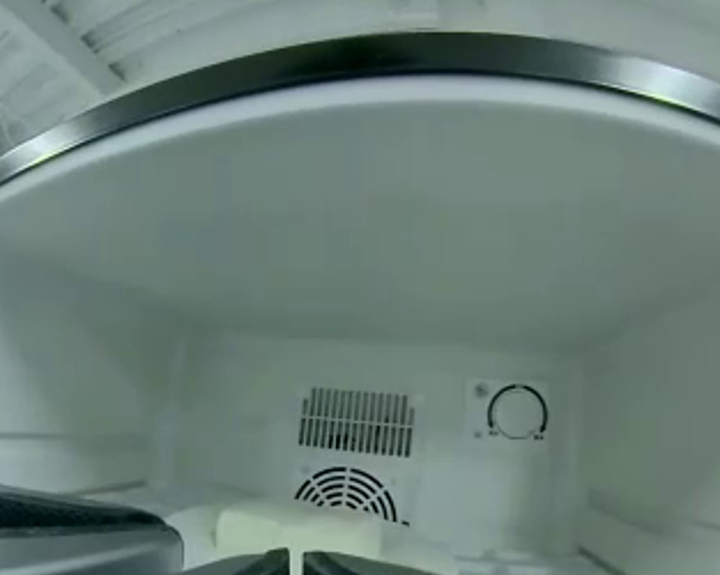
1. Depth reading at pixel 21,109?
The camera is 2.08 m from pixel 21,109.
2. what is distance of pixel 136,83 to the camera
It's roughly 2.04 m from the lens.
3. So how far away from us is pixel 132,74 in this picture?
Its depth is about 2.12 m.
